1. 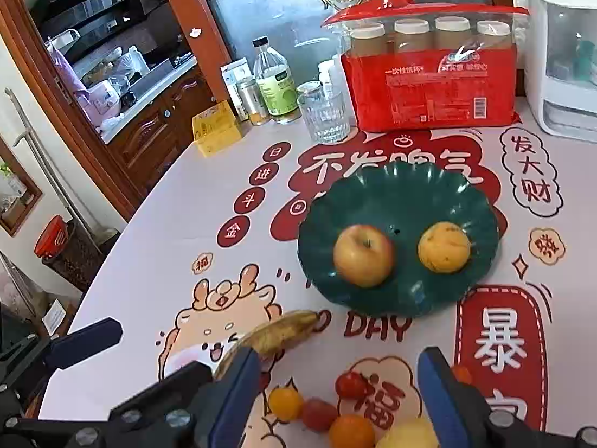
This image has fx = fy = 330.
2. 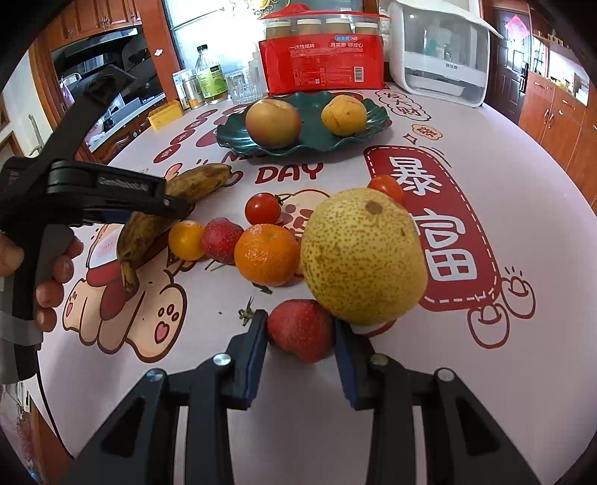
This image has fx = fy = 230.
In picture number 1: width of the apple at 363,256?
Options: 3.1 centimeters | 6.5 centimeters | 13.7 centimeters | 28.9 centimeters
6.5 centimeters

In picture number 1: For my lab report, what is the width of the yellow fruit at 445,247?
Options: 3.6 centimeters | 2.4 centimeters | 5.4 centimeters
5.4 centimeters

